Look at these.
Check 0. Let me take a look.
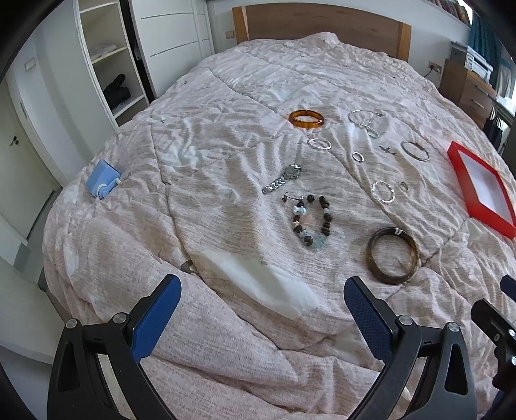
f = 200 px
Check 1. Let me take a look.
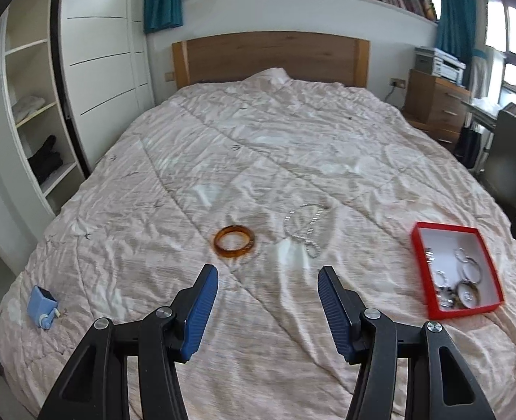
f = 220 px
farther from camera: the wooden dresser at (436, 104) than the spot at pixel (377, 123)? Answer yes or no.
Yes.

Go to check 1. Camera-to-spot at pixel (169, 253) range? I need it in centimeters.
Roughly 37.6 cm.

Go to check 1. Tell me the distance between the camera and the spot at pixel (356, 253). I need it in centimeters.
Roughly 36.9 cm.

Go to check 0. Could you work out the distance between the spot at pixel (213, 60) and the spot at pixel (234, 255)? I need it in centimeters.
They're about 119.9 cm apart.

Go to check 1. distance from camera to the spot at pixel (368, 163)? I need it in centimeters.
Its depth is about 61.6 cm.

